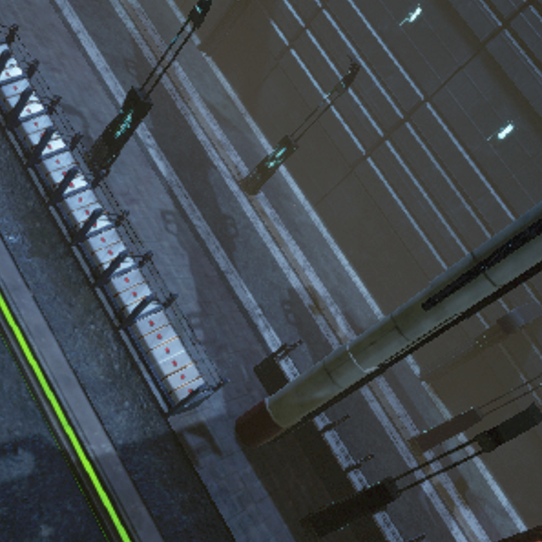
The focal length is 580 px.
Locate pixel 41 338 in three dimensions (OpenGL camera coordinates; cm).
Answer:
(-484, -142, -1182)

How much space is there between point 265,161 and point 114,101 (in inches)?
228

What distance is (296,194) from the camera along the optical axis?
26.7 metres

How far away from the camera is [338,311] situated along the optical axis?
73.2ft

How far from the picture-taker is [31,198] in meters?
14.4

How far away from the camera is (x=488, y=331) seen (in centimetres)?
2232

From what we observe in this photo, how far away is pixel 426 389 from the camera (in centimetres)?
2359

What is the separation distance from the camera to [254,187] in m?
22.8

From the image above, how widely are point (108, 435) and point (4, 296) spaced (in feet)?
12.1

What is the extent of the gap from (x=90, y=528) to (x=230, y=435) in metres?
4.15

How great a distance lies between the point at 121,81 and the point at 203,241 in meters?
6.96

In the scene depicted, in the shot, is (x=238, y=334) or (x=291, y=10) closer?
(x=238, y=334)

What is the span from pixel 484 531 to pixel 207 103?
19662 mm

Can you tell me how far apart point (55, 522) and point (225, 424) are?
4.78 meters

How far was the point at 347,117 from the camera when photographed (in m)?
26.1

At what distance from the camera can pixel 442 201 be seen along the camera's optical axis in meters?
24.1

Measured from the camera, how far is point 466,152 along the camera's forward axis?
78.5 feet

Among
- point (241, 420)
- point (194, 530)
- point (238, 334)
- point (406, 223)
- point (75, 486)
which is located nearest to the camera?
point (75, 486)

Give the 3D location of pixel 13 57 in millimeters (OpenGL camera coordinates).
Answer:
(-6723, 5355, -15928)

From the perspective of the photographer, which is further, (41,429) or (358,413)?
(358,413)

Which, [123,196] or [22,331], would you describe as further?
[123,196]

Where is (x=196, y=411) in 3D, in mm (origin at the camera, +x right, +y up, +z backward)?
(-1767, -3305, -13204)

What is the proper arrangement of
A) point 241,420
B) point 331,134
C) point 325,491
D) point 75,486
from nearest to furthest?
1. point 75,486
2. point 241,420
3. point 325,491
4. point 331,134
